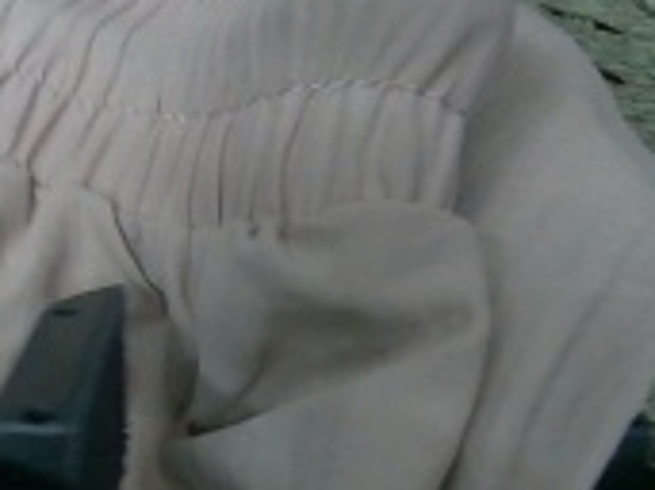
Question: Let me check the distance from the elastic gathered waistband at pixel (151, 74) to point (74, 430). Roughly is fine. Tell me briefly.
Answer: The elastic gathered waistband at pixel (151, 74) and point (74, 430) are 2 in apart.

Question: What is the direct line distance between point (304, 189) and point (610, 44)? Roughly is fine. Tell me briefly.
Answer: The segment joining point (304, 189) and point (610, 44) has a length of 4 in.

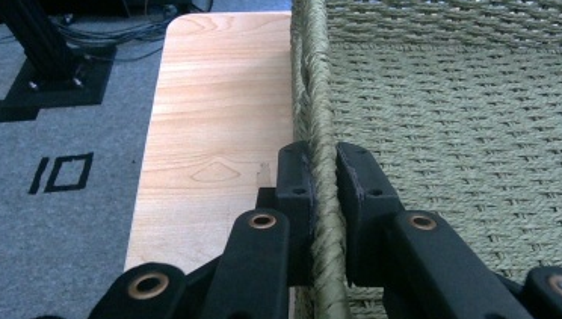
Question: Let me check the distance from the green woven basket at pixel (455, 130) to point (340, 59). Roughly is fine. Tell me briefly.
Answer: The green woven basket at pixel (455, 130) and point (340, 59) are 4 in apart.

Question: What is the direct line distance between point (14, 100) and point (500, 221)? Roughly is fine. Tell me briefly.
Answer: The segment joining point (14, 100) and point (500, 221) has a length of 55 in.

